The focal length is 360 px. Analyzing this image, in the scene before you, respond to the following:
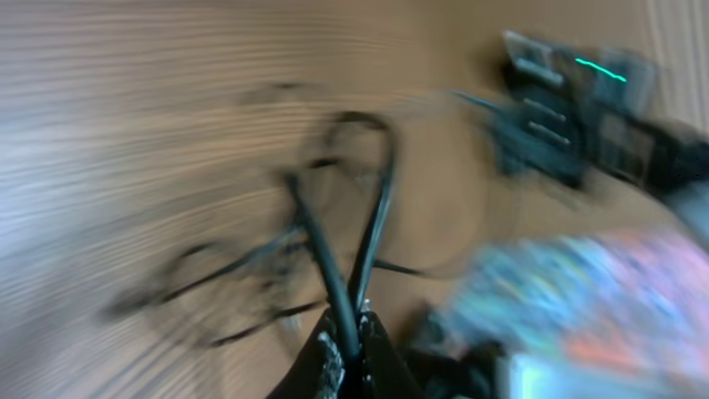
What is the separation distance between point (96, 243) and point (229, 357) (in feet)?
0.479

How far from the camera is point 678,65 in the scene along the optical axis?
2.204 feet

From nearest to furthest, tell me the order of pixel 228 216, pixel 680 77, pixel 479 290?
pixel 228 216 < pixel 680 77 < pixel 479 290

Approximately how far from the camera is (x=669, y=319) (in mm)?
791

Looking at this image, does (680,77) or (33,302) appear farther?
(680,77)

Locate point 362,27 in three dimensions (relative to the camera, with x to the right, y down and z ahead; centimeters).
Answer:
(1.1, -27.6, 57.2)

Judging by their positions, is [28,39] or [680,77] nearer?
[28,39]

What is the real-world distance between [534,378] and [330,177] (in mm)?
321

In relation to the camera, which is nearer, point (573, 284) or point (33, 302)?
point (33, 302)

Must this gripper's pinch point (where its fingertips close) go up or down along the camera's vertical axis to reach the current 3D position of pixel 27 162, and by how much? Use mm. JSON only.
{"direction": "up", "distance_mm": 57}

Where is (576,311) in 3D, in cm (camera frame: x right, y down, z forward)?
(55.5, 28.1, 89.7)

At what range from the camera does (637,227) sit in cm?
77.8

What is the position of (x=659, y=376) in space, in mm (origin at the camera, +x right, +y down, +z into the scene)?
(710, 411, 833)

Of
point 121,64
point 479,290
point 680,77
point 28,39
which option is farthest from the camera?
point 479,290

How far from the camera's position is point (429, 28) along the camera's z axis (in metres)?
0.800

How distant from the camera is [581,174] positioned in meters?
0.295

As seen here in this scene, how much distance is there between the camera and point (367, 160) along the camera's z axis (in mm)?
531

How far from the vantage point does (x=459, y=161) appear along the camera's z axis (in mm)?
838

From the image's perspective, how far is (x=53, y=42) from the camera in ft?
0.797

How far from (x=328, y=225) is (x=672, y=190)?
0.339 m

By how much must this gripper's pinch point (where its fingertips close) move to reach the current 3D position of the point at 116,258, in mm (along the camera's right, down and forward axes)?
(-170, 8, 161)

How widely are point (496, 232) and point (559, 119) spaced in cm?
70.3

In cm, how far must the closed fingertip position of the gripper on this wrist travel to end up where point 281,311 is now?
29.5

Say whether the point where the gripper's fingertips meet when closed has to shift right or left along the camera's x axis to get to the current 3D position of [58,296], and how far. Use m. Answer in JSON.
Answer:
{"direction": "left", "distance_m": 0.189}

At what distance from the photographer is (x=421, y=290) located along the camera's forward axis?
61.4cm

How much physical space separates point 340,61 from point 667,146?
0.386 m

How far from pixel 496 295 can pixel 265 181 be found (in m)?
0.850
